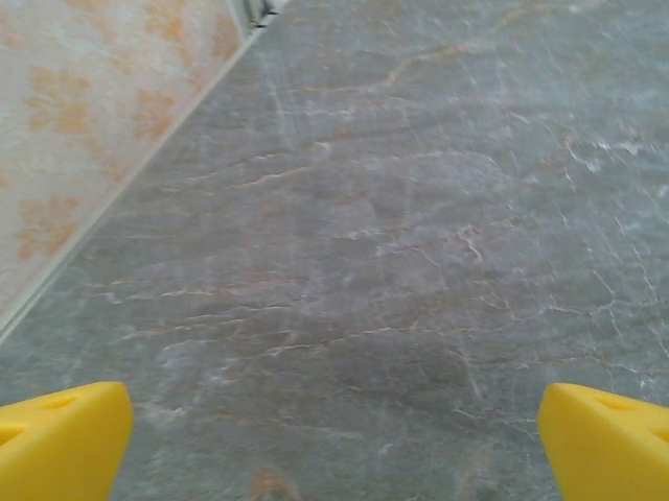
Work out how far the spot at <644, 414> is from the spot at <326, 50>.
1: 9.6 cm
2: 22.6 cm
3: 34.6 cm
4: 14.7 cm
3
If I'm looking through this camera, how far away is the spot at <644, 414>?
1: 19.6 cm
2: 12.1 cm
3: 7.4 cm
3
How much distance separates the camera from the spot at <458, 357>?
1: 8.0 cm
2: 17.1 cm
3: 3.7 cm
2
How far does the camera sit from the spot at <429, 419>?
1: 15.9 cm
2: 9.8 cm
1
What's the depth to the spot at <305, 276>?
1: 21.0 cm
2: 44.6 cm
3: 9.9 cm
1
